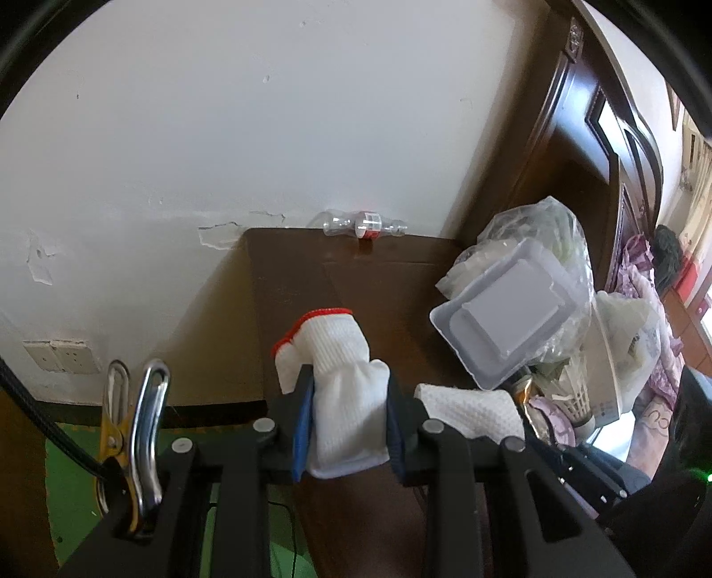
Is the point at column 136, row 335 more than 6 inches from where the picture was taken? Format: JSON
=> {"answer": true}
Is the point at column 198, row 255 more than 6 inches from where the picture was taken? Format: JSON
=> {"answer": true}
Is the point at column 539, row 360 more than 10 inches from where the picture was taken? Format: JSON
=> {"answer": false}
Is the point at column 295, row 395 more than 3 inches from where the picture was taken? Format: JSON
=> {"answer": true}
